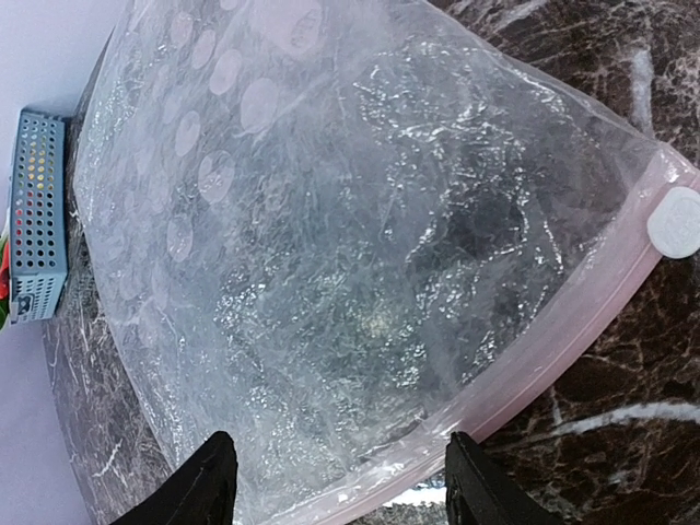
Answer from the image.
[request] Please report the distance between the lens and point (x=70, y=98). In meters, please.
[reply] 0.435 meters
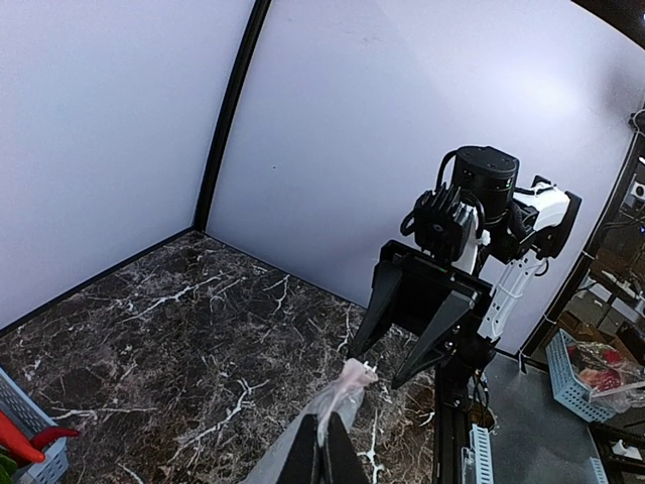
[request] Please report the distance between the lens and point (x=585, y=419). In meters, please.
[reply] 0.631 meters
